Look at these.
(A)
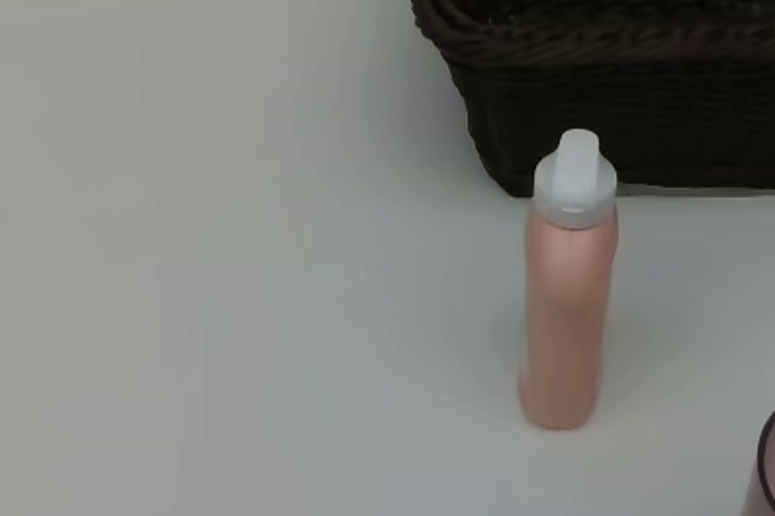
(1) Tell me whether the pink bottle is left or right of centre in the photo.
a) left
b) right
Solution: b
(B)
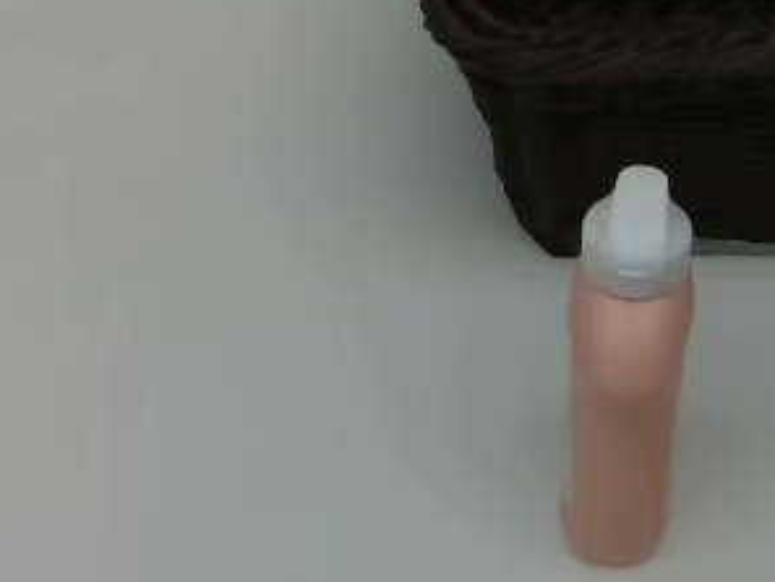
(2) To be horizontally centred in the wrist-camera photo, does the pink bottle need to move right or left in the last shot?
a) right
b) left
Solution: b
